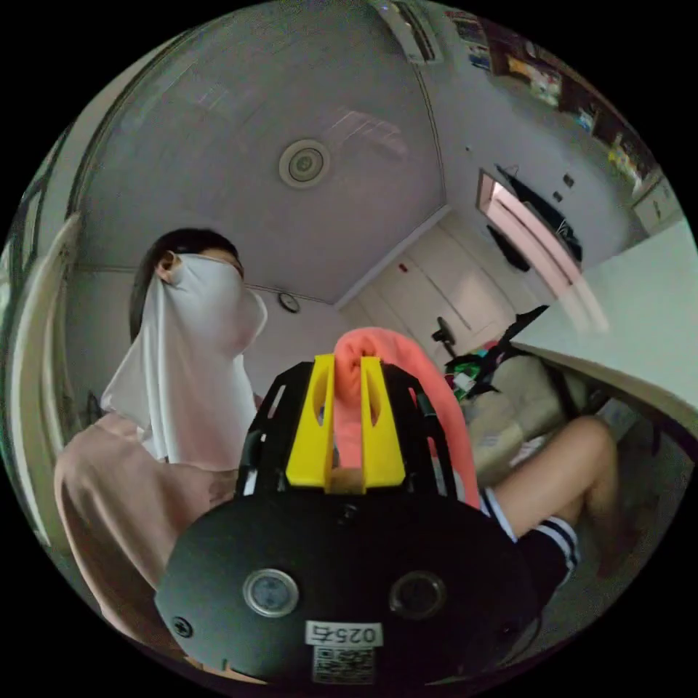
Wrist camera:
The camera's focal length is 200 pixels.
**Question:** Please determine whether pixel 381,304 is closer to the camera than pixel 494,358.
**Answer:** No

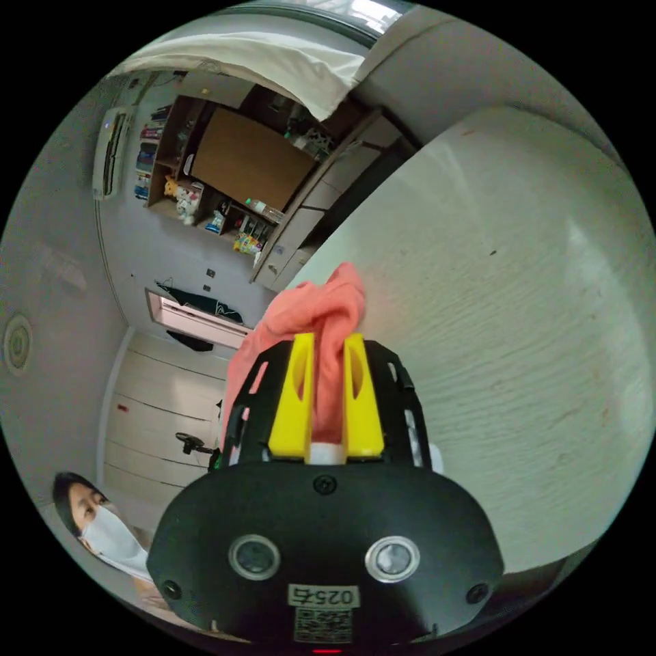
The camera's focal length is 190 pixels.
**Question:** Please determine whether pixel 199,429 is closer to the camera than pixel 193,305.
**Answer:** No

